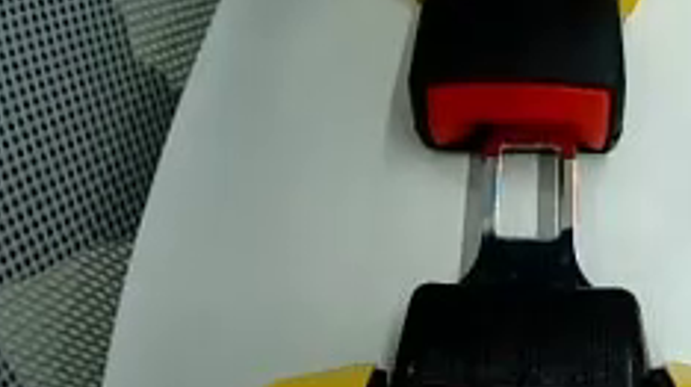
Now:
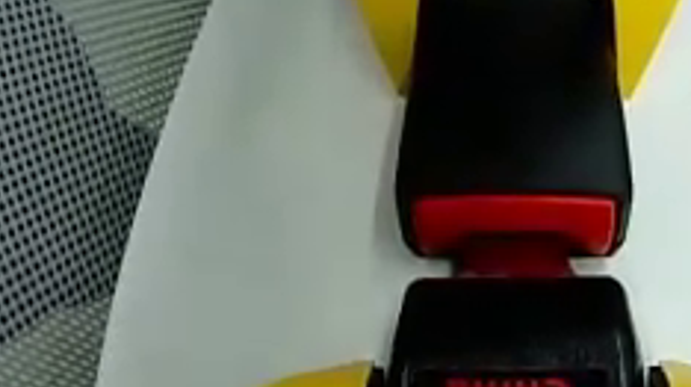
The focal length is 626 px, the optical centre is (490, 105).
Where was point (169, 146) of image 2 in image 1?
[201, 59]
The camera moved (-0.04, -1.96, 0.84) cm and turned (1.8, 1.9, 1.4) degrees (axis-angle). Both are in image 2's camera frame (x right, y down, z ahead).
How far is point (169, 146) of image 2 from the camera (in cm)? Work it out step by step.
Match in image 1: (201, 59)
Lens distortion: too large to triangulate
Depth by eye ≈ 17.7 cm
